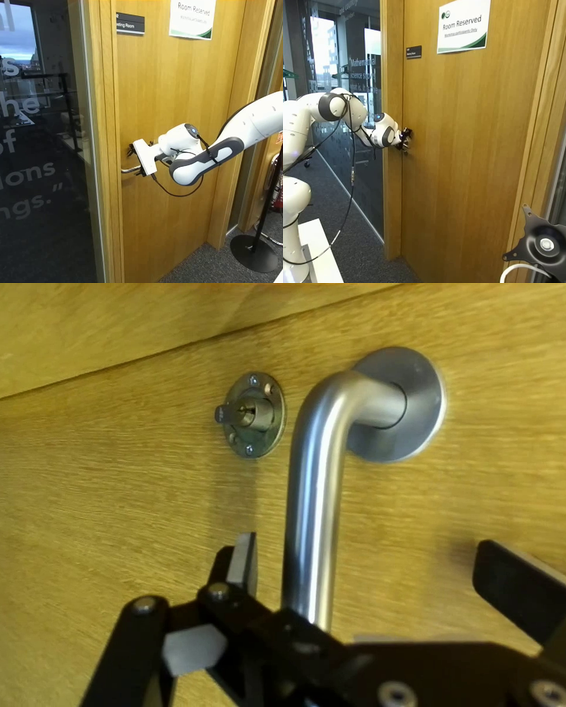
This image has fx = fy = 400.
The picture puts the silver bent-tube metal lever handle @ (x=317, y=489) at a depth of one hundred thirty-one millimetres.
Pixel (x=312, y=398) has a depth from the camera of one hundred thirty-five millimetres.
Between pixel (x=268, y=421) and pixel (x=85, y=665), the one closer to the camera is pixel (x=268, y=421).
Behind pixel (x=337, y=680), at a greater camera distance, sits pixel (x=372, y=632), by one hundred eight millimetres.
